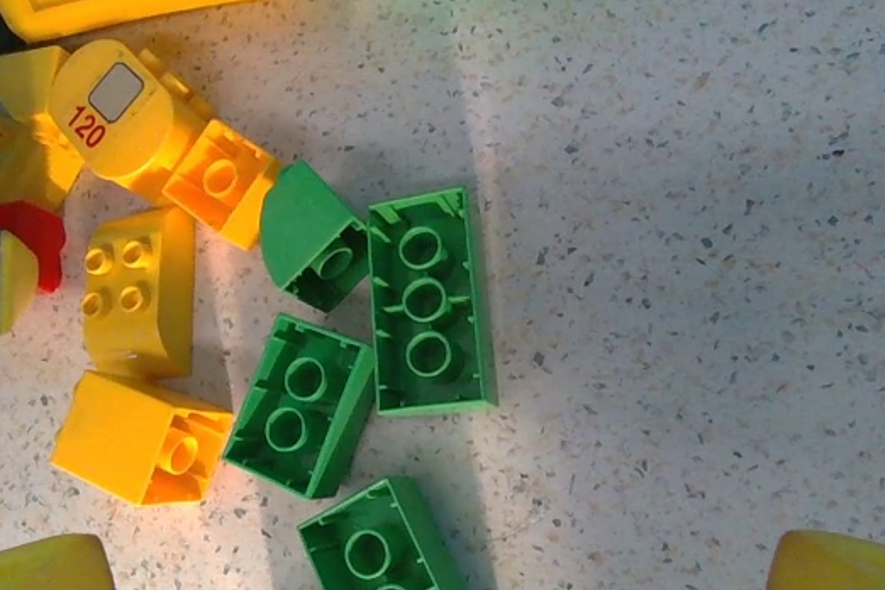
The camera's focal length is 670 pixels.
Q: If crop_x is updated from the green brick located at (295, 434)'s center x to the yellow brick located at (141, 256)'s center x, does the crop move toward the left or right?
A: left
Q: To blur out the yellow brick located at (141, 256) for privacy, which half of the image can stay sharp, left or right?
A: right
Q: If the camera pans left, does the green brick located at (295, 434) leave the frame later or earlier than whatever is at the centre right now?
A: later
